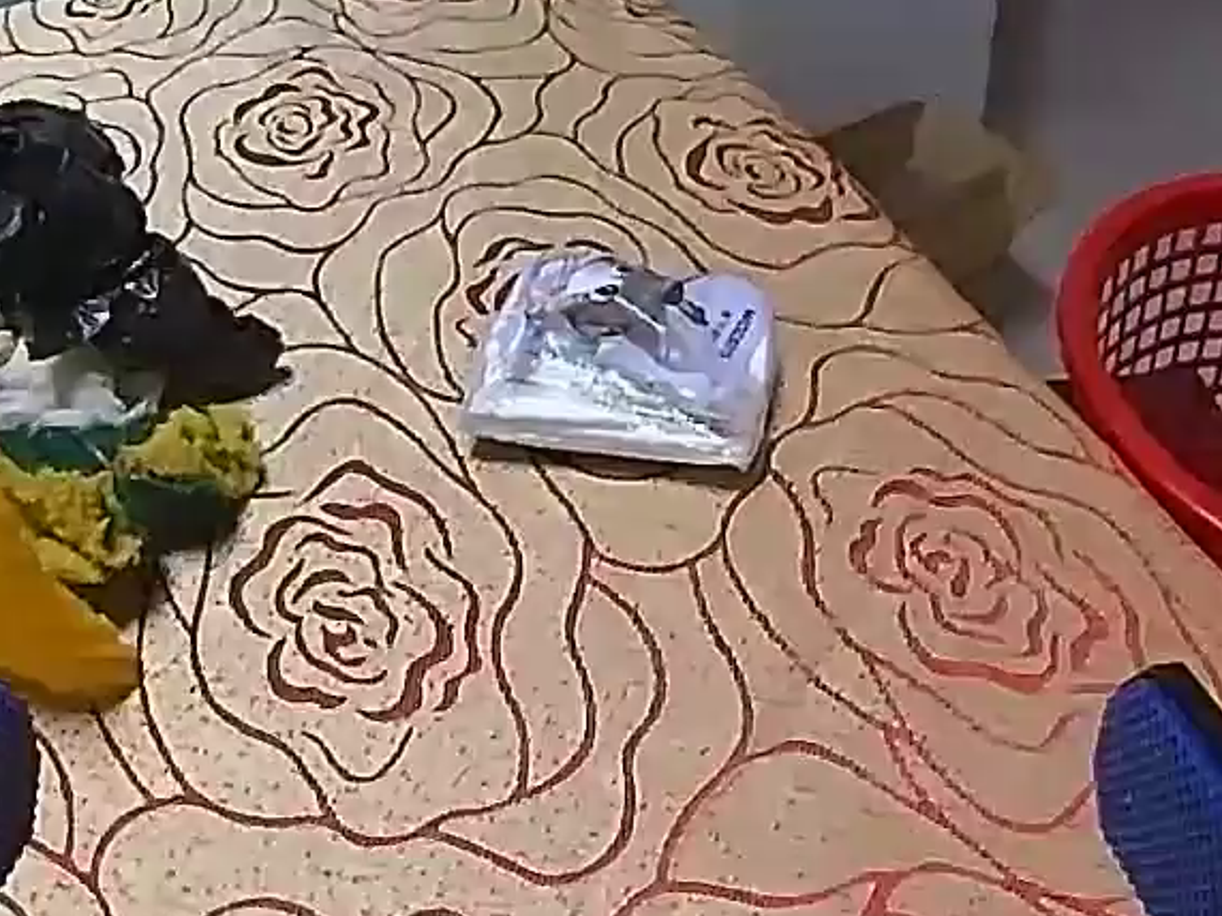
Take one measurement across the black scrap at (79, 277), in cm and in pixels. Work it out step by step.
Actual span ≈ 4.5 cm
Opposite edges: (24, 336), (142, 211)
Span in pixels = √((142 - 24)² + (336 - 211)²) = 172 px
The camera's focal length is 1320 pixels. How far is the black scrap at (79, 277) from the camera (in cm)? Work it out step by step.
Distance from the camera = focal length × actual span / span in pixels = 1320 × 4.5 / 172 = 34.5 cm
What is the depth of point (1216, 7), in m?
2.06
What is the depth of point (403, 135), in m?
0.47
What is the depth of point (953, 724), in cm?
26.4
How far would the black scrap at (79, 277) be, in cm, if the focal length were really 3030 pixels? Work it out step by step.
Distance from the camera = focal length × actual span / span in pixels = 3030 × 4.5 / 172 = 79.3 cm
